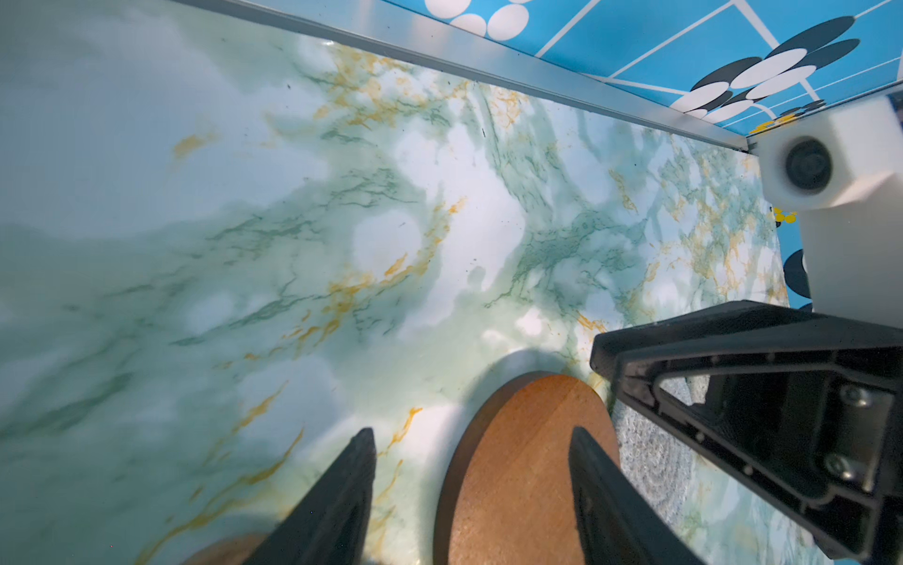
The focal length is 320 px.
tool tip to the scuffed brown disc located at (506, 519) along axis: 1.0cm
the scuffed brown disc located at (506, 519) left-right relation to gripper: right
TCP vertical move in camera frame for the scuffed brown disc located at (506, 519): down
